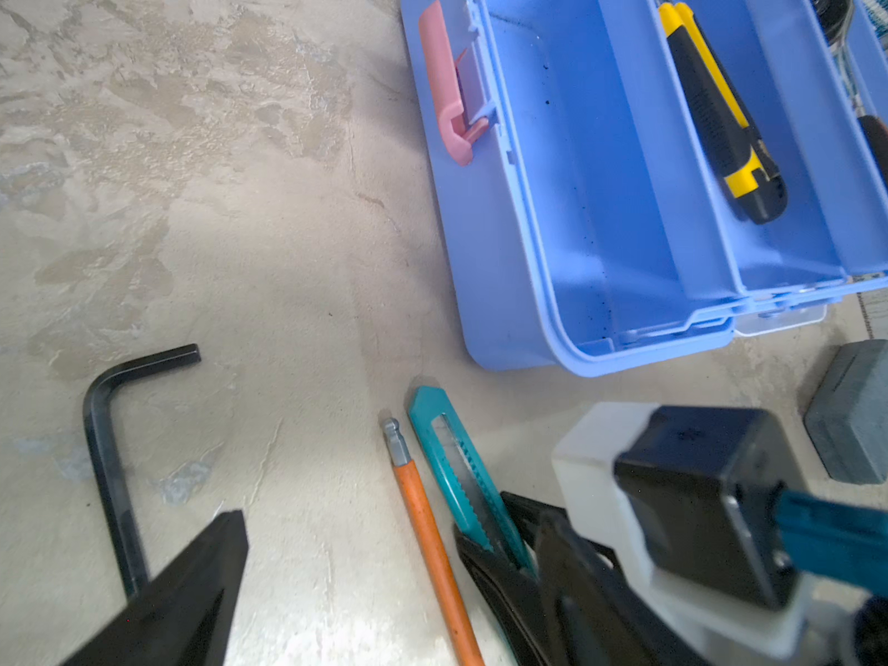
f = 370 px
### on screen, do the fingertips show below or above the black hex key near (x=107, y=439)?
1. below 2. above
1. below

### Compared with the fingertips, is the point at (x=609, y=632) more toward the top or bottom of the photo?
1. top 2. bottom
2. bottom

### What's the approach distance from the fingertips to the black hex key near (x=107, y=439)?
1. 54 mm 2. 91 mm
1. 54 mm

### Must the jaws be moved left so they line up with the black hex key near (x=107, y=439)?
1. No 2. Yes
2. Yes

